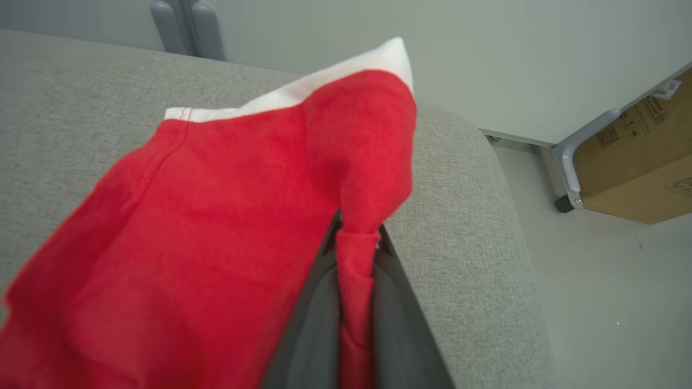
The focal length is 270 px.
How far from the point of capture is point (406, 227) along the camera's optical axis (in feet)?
0.615

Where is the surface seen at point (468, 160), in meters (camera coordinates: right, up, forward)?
(0.107, 0.028, 0.232)

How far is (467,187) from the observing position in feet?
0.717

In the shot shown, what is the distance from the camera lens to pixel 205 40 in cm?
50.9

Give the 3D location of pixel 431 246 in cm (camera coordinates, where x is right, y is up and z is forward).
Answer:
(6.0, -3.8, 18.8)

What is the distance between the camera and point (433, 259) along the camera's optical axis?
0.605 feet

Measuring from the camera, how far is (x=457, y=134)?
0.791 feet

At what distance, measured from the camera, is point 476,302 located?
0.180 metres

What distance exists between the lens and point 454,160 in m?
0.226

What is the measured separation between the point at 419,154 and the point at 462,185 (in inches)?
1.69

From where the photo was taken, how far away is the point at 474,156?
23.7 cm
